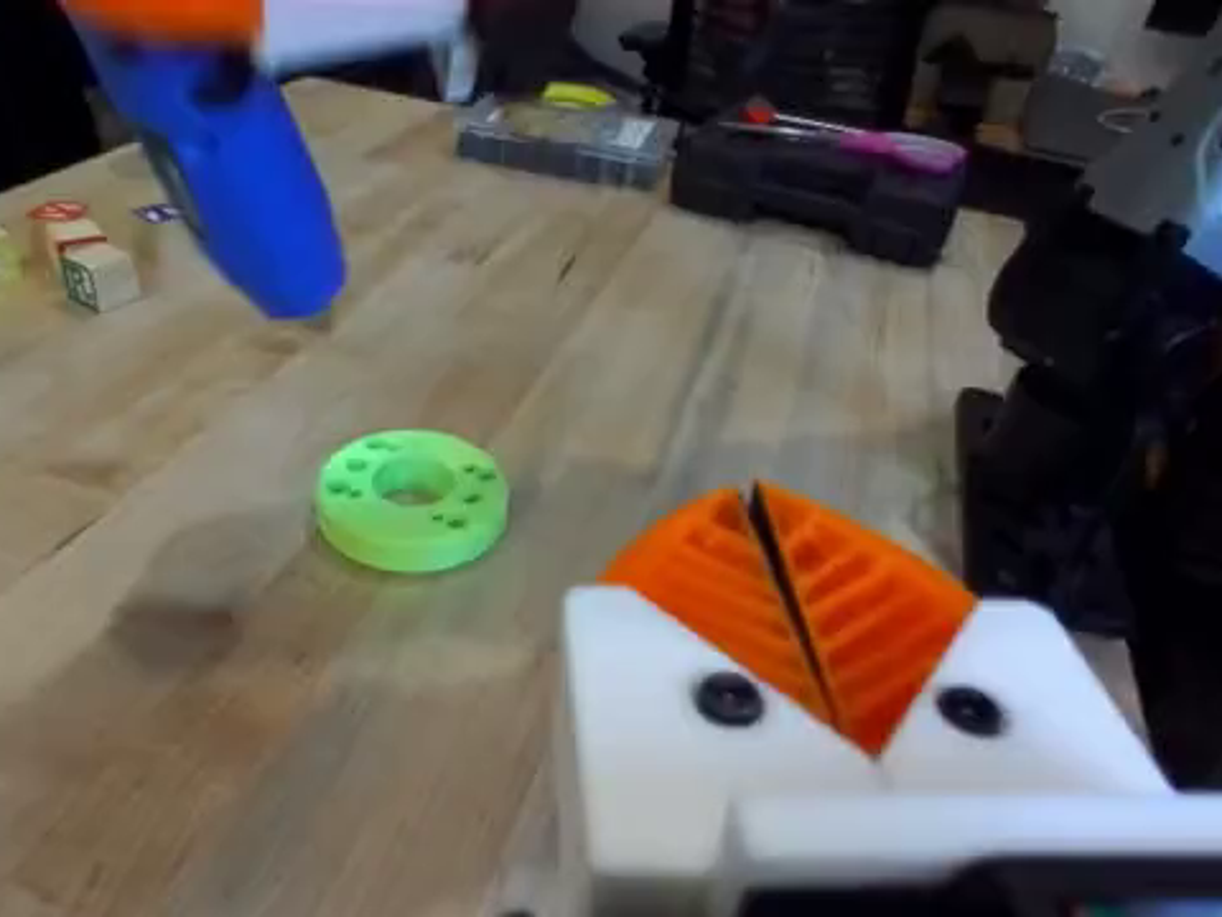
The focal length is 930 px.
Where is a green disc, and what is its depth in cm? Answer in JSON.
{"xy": [413, 492], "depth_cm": 44.8}
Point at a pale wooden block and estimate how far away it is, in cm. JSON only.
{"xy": [95, 266], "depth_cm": 55.2}
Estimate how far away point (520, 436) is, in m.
0.501
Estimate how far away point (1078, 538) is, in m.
0.428
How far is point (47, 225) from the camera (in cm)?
58.9
